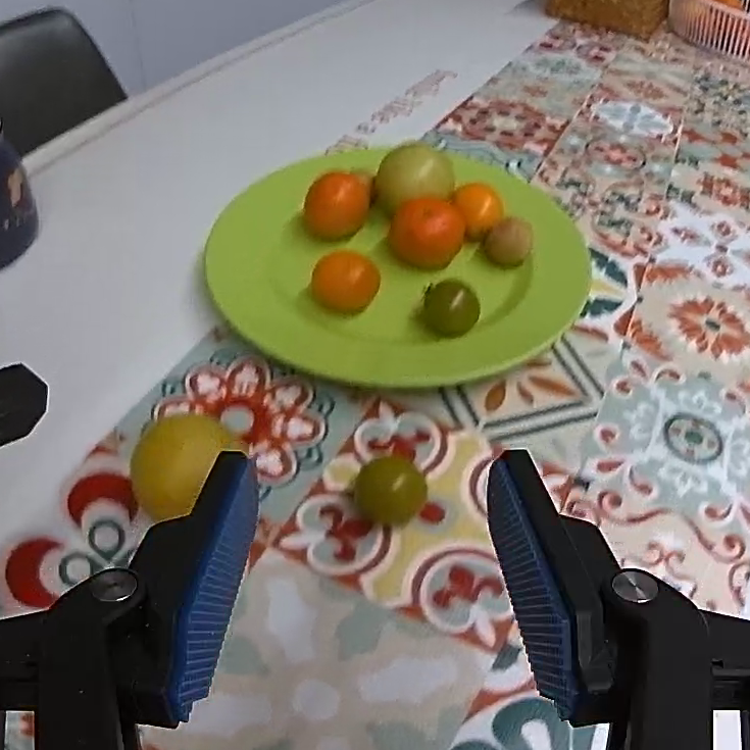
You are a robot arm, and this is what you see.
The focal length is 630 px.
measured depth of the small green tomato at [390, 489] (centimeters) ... 24
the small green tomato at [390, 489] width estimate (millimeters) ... 30
